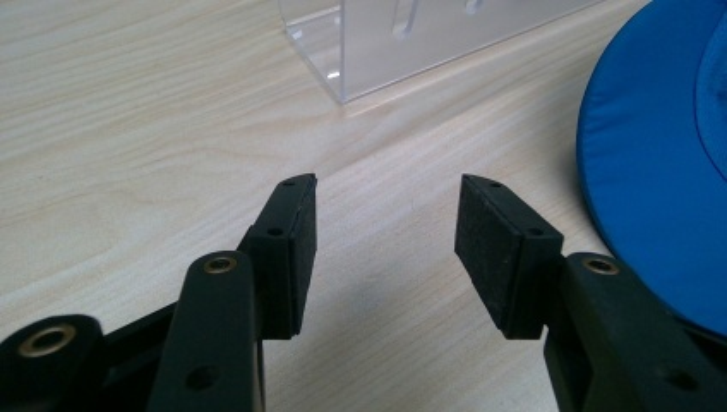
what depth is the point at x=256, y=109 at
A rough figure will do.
18 centimetres
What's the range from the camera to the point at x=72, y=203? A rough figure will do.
15 centimetres
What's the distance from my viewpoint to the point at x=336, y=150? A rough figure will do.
17 centimetres
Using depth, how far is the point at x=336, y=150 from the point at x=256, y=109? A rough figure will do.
5 centimetres
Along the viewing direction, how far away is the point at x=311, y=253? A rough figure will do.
10 centimetres
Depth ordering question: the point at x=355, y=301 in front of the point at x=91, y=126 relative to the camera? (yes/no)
Yes
